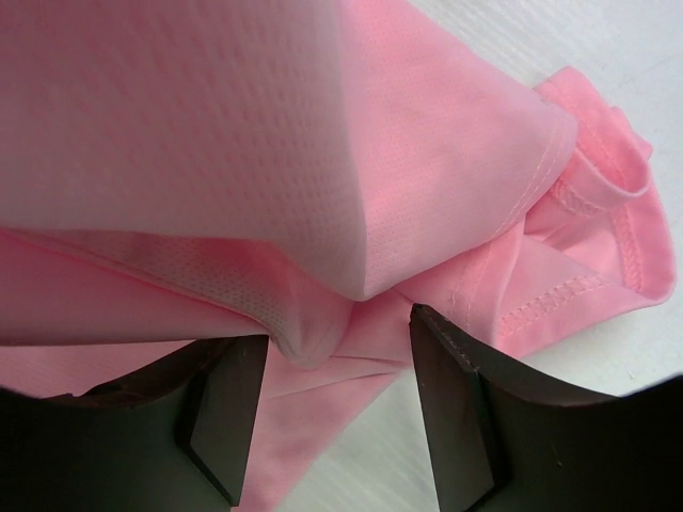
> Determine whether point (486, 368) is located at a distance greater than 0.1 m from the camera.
no
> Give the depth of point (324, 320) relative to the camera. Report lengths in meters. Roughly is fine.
approximately 0.14 m
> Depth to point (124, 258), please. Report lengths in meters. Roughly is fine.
approximately 0.09 m
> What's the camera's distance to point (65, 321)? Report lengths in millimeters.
approximately 85 mm
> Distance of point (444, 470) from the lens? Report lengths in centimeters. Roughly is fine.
approximately 10 cm
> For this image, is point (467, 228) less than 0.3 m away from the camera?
yes
